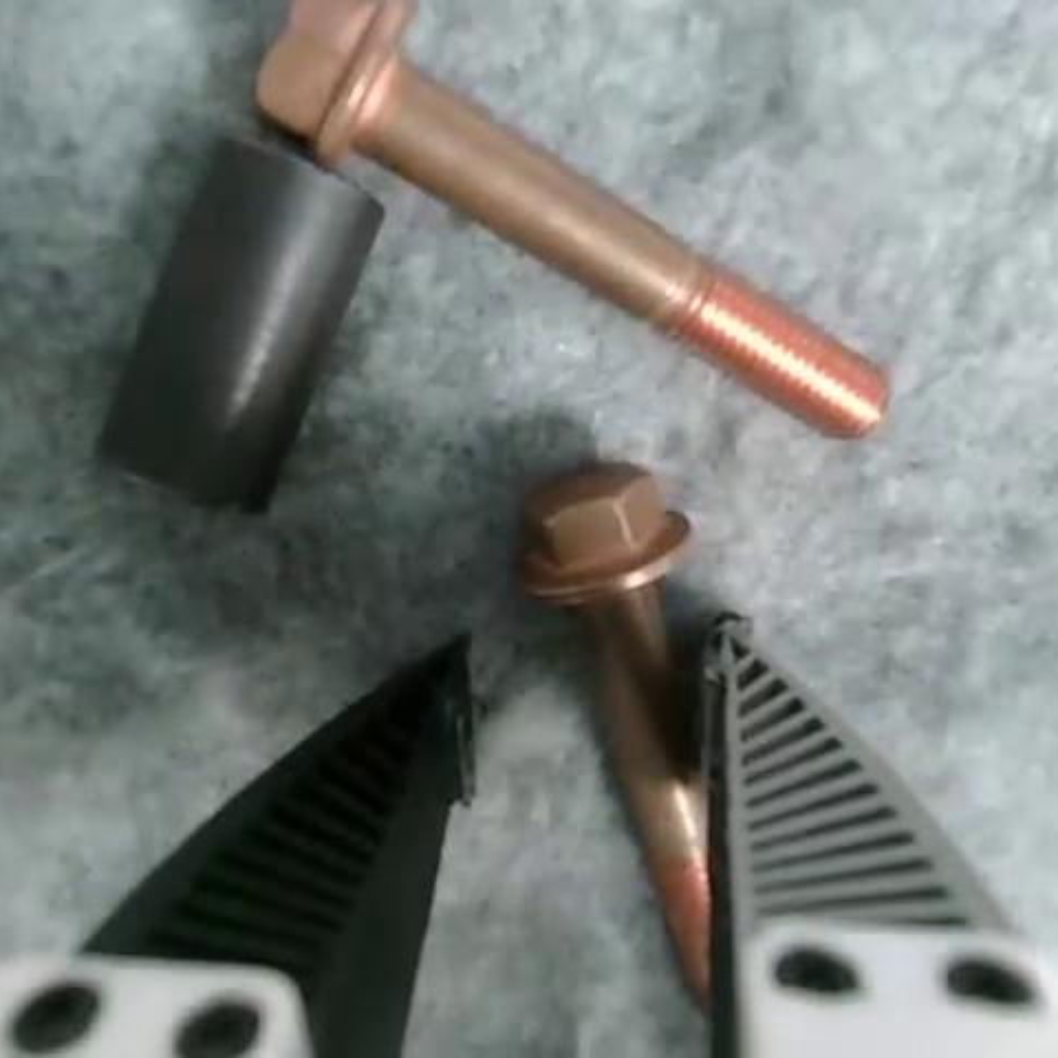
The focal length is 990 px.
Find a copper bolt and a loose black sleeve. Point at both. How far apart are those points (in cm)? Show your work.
Copper bolt: pixel (631, 662), depth ≈ 11.3 cm
Loose black sleeve: pixel (243, 325), depth ≈ 9.6 cm
Gap in the image plane ≈ 5.2 cm
Depth gap = 11.3 − 9.6 = 1.7 cm
Total distance = √(gap in the image plane² + depth gap²) = √(5.2² + 1.7²) = 5.5 cm
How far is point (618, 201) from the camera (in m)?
0.105
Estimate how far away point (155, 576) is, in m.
0.111
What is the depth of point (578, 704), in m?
0.120
